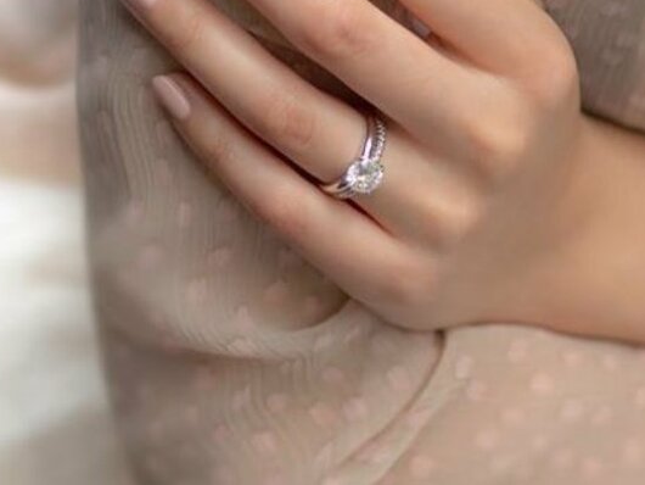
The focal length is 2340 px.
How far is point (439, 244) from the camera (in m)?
0.528
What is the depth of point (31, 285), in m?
0.686
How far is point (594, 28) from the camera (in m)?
0.546
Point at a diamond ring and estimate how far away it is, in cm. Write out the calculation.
Position in the image: (362, 165)
Endpoints: (343, 199), (385, 123)
Apparent size = sqrt((385 - 343)**2 + (199 - 123)**2) = 87 px
Real size ~ 1.9 cm
Depth = focal length * real size / apparent size = 2340 * 1.9 / 87 = 51.1 cm
